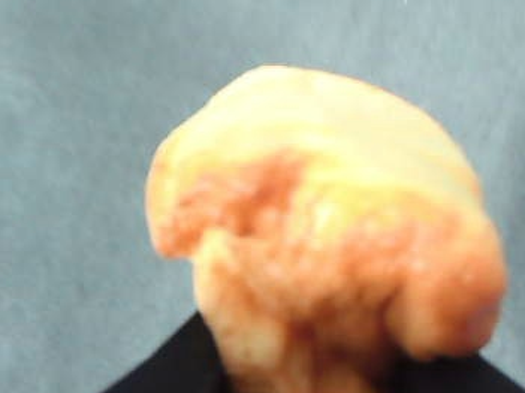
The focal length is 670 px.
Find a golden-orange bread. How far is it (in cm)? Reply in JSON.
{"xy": [320, 205], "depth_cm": 7.9}
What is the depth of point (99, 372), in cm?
30.8
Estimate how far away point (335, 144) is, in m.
0.086
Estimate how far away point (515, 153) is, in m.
0.292
